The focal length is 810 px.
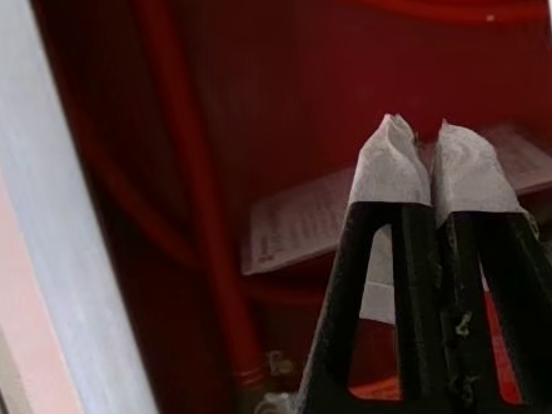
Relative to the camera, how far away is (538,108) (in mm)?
583

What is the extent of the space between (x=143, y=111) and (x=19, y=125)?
0.123 m

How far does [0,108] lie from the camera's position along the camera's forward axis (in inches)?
15.31

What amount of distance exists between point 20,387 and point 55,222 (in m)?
0.268

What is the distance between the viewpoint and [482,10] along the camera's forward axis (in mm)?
493

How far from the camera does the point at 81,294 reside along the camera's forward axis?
42.0 cm

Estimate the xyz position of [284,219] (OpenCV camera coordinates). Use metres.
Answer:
(0.007, 0.008, 0.517)

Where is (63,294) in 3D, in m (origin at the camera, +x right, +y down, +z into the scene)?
(-0.106, 0.044, 0.420)

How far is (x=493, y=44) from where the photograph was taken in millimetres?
564

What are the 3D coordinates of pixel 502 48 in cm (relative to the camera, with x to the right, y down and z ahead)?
(16.5, -11.5, 56.6)

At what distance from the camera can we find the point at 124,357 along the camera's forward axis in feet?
1.419

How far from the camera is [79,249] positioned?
413 mm

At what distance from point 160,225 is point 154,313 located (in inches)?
2.29

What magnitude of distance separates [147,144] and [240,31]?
0.104 m

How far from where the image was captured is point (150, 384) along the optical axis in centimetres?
44.2

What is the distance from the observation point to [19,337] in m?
0.616
